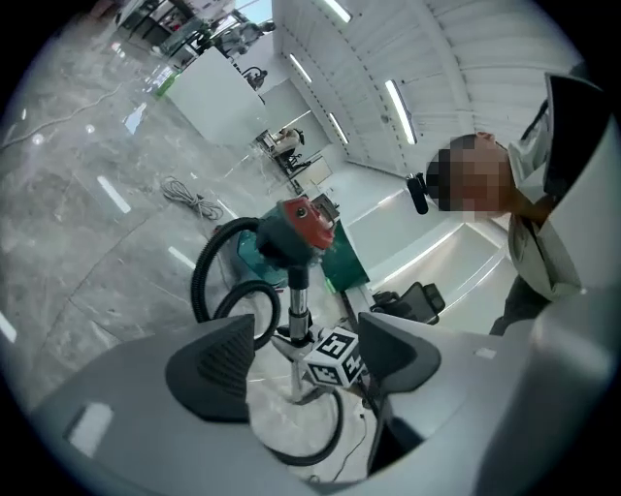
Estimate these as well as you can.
[INFO] the spot at (x=385, y=188) compared to the spot at (x=182, y=282), nearer: The spot at (x=182, y=282).
[INFO] foreground pick, the spot at (x=407, y=207) vs the spot at (x=356, y=117): The spot at (x=407, y=207).
[INFO] depth difference (the spot at (x=389, y=178) farther than the spot at (x=233, y=153)): 2.14 m.
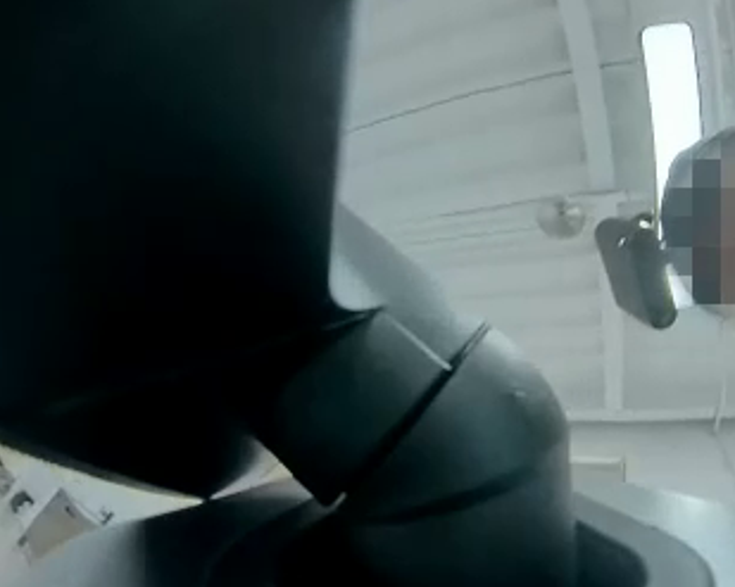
[INFO] the spot at (x=472, y=5) compared to the spot at (x=469, y=262), nearer: The spot at (x=472, y=5).
[INFO] depth difference (the spot at (x=610, y=400) farther than the spot at (x=657, y=165)): 0.79 m.
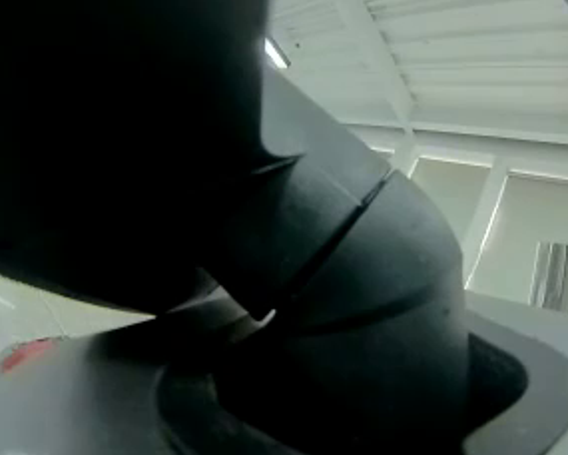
[INFO] the spot at (x=481, y=94) compared to the spot at (x=317, y=16), nearer: The spot at (x=481, y=94).
[INFO] depth difference (the spot at (x=323, y=42) farther than the spot at (x=521, y=182)): 0.56 m.
